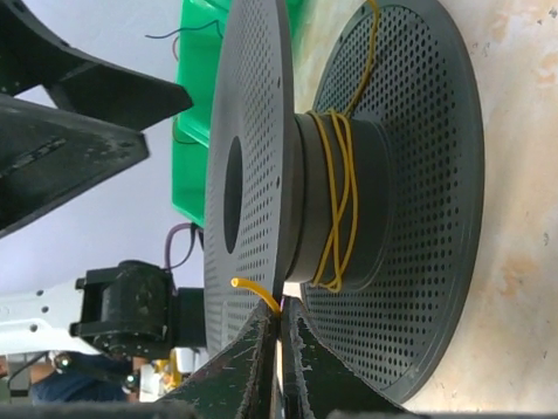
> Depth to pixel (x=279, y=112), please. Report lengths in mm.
154 mm
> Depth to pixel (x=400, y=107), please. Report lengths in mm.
212 mm
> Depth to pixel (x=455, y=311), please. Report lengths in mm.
166 mm
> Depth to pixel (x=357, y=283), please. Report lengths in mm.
230 mm
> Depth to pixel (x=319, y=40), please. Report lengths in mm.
337 mm
